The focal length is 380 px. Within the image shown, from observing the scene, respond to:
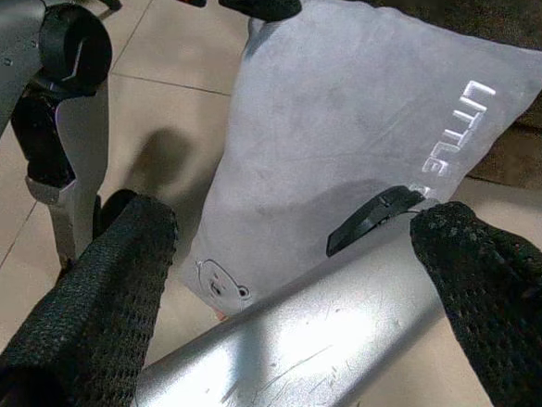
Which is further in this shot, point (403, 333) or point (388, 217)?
point (388, 217)

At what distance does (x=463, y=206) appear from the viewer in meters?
0.093

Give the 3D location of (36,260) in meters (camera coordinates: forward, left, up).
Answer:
(0.587, 0.373, -0.090)

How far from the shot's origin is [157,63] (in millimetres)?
705

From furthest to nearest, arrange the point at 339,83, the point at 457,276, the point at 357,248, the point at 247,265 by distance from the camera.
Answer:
the point at 247,265
the point at 339,83
the point at 357,248
the point at 457,276

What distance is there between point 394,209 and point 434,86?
0.104 metres

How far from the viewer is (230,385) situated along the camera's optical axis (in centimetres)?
13.7

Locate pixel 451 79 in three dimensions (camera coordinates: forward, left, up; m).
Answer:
(0.261, -0.128, 0.088)

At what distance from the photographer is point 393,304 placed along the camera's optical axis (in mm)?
160

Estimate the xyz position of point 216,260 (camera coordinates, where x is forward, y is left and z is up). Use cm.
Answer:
(42.4, 6.2, -6.4)

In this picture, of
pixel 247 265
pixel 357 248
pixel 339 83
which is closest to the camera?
pixel 357 248

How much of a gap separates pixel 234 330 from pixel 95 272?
0.302 feet

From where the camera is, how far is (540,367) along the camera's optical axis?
0.208ft

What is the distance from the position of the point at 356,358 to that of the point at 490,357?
80mm

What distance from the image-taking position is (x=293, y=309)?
15.4cm

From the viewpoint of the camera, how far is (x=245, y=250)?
1.275 feet

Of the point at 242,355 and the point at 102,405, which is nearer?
the point at 102,405

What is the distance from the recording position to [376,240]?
0.183 m

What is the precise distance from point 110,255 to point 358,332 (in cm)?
11.3

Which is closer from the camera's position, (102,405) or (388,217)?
(102,405)

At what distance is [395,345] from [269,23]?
0.872ft

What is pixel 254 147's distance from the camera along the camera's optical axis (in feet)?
1.141

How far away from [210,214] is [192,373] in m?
0.278
